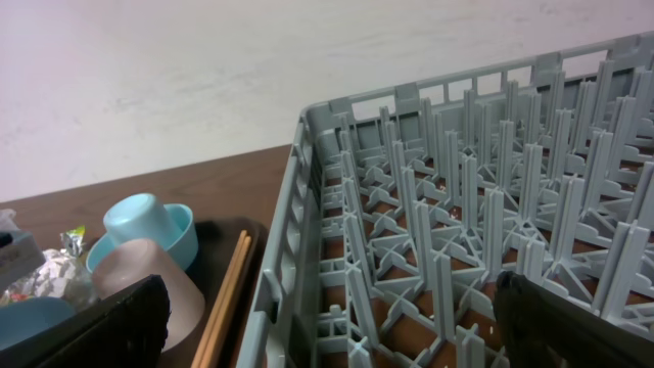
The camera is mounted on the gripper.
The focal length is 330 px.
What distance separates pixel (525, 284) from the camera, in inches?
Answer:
3.2 inches
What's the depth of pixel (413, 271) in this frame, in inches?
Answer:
11.8 inches
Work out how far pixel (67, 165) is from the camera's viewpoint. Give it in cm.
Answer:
67.2 centimeters
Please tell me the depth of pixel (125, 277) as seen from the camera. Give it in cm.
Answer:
26.1 centimeters
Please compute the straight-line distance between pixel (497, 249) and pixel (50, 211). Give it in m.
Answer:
0.754 meters
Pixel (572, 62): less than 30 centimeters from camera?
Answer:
No
